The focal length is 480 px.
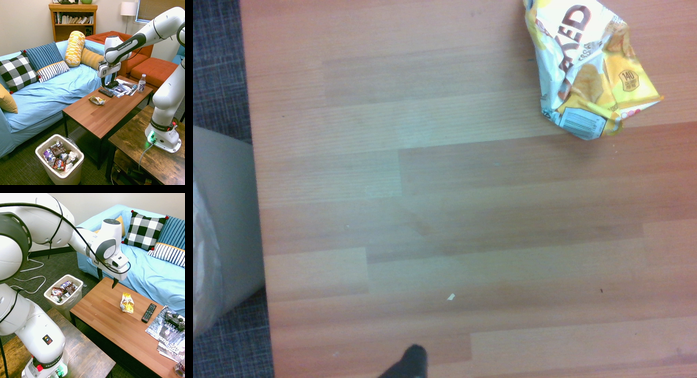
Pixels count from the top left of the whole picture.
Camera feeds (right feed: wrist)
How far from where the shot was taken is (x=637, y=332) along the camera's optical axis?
462mm

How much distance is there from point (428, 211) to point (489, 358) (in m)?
0.15

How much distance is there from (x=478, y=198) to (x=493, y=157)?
0.04 metres

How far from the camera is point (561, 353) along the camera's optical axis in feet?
1.52

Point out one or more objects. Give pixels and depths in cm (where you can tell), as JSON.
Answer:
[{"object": "wooden tabletop", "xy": [452, 206], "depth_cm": 46.6}, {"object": "chip bag", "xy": [590, 71], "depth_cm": 40.8}, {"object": "trash bin", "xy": [224, 212]}]

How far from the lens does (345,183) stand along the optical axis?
1.536ft

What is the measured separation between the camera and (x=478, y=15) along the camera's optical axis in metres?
0.47

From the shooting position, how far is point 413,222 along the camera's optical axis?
467 mm

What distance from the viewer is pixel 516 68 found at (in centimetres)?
46.7

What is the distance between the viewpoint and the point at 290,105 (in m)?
0.47

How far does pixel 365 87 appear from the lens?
468 mm

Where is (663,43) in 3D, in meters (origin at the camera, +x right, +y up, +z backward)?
(0.208, 0.135, -0.460)

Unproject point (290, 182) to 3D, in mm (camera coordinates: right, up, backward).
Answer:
(-152, 2, -469)

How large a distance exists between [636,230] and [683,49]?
0.18 m

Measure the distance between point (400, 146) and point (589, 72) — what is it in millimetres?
186
